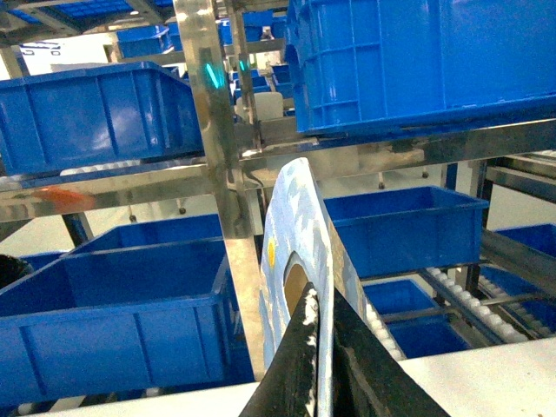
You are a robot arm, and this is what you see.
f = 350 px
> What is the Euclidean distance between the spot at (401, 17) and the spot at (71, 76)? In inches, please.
22
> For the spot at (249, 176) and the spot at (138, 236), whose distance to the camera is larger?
spot at (138, 236)
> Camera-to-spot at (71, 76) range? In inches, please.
24
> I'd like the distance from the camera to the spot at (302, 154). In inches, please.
16
